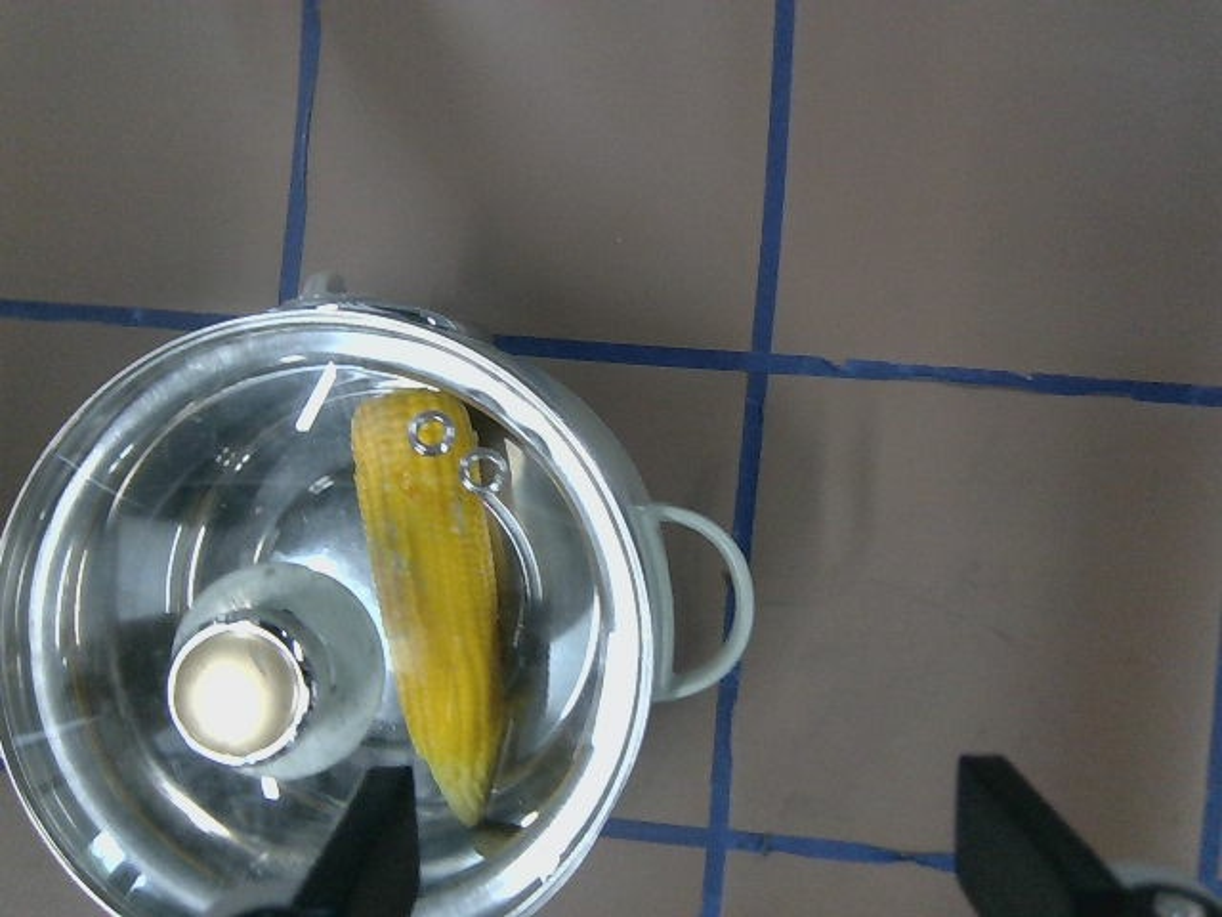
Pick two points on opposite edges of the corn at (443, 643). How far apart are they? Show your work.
Physical span ≈ 18.1 cm
Edges: (404, 390), (471, 824)
Span in pixels = √((471 − 404)² + (824 − 390)²) = 439 px
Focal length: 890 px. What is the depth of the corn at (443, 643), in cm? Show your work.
Distance = focal length × physical span ÷ span in pixels = 890 × 18.1 ÷ 439 = 36.7 cm
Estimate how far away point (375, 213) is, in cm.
45.3
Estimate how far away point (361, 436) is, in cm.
35.9
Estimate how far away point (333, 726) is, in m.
0.280
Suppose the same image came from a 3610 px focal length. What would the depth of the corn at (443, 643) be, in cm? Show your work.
Distance = focal length × physical span ÷ span in pixels = 3610 × 18.1 ÷ 439 = 148.8 cm
